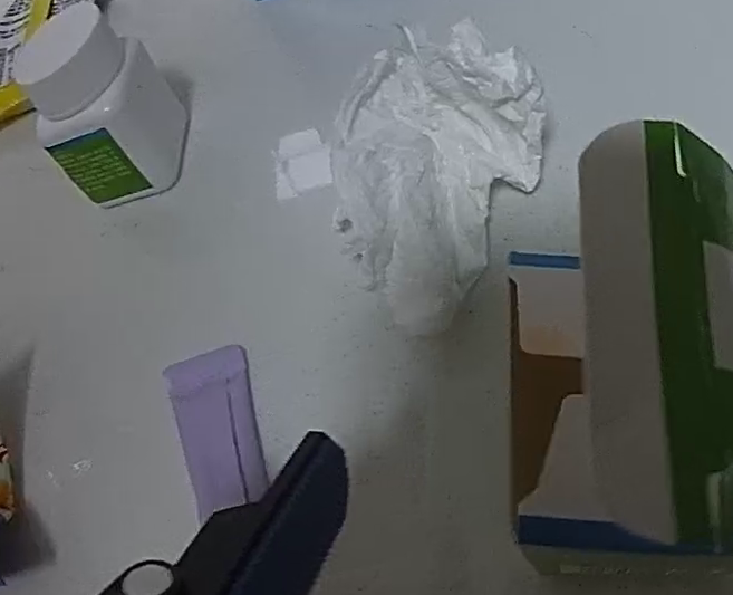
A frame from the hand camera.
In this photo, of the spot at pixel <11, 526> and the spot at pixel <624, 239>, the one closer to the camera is the spot at pixel <624, 239>.
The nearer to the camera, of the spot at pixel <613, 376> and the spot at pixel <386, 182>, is the spot at pixel <613, 376>.
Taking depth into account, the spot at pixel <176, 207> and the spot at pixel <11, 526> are 12.8 centimetres apart.
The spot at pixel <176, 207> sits 24.5 centimetres from the camera.
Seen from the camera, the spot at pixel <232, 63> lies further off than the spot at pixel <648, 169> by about 20.2 centimetres.
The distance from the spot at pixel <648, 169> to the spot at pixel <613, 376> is 2.4 centimetres.
